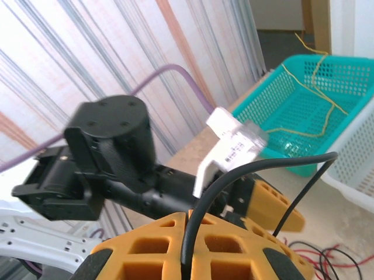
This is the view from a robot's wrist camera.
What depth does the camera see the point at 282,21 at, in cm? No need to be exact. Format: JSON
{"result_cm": 257}
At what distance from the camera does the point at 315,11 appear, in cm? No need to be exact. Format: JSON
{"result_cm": 67}
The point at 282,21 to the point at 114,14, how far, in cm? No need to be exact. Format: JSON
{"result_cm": 255}
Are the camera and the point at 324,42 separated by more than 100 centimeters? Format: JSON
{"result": false}
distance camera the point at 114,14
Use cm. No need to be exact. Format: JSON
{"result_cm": 59}
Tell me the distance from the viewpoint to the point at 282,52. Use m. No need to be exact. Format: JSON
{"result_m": 2.40}
